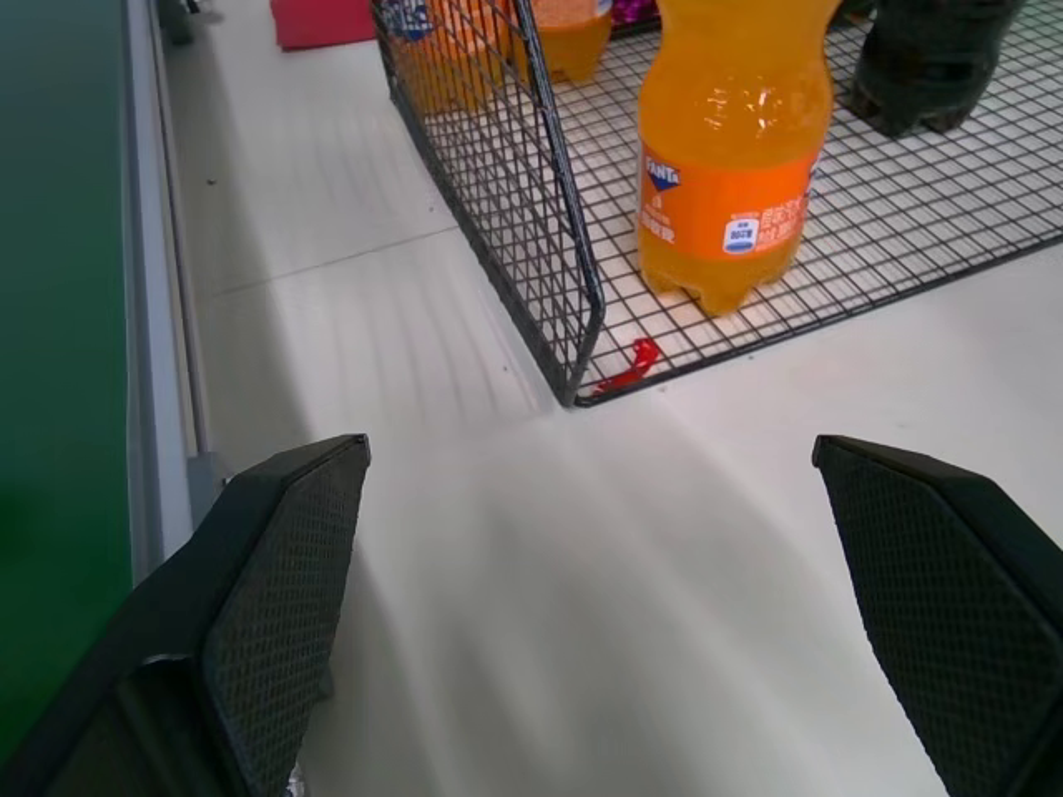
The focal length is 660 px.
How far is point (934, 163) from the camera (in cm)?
31.4
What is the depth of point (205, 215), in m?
0.322
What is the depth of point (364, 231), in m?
0.307
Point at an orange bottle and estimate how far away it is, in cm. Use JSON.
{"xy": [731, 150], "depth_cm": 20.1}
